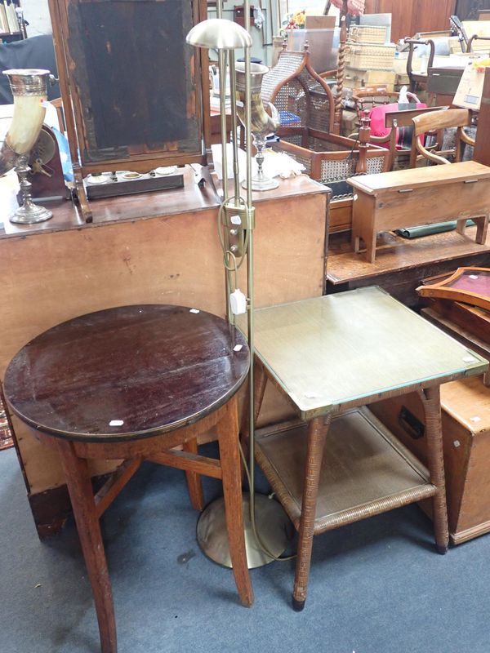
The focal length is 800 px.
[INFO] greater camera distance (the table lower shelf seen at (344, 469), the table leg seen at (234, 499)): table lower shelf
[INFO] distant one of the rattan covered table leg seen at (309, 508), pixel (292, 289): pixel (292, 289)
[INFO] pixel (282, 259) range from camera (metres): 2.48
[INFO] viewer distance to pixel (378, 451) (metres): 2.52
